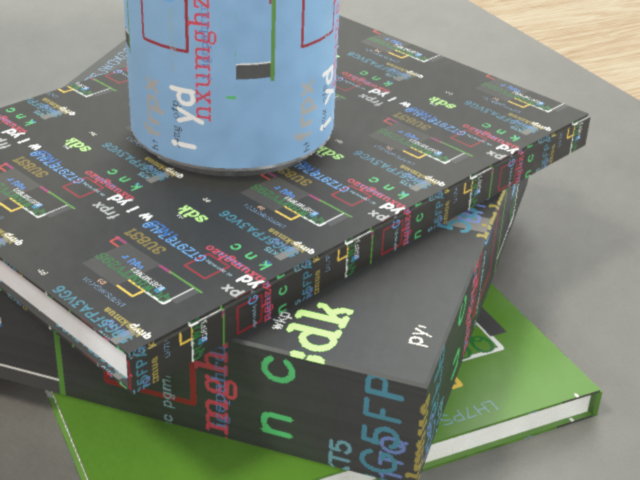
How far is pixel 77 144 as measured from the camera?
1.173ft

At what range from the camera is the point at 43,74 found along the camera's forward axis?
54.2 cm

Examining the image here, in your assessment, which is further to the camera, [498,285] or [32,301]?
[498,285]

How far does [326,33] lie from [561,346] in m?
0.133

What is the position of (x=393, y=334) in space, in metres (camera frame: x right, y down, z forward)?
(0.020, 0.025, 0.299)

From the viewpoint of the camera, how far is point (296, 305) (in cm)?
30.9

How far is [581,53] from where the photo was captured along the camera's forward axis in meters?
2.832

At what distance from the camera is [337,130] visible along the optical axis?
1.224 ft

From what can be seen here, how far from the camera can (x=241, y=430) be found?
31.1 centimetres

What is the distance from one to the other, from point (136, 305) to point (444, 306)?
8.6cm

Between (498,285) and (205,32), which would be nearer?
(205,32)

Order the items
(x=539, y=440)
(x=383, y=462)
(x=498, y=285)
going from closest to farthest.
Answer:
(x=383, y=462), (x=539, y=440), (x=498, y=285)

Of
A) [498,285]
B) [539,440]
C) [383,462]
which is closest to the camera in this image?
[383,462]

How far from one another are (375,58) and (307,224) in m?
0.125

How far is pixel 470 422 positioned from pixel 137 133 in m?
0.136

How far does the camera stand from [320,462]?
307 mm

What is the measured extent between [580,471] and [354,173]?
112mm

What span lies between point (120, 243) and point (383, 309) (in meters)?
0.075

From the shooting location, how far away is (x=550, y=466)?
12.85 inches

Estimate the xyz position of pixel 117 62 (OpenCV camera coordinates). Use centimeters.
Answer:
(-8.0, -7.1, 44.3)

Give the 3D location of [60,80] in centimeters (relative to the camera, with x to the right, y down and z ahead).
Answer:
(-12.5, -7.7, 53.7)

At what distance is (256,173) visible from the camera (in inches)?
13.53
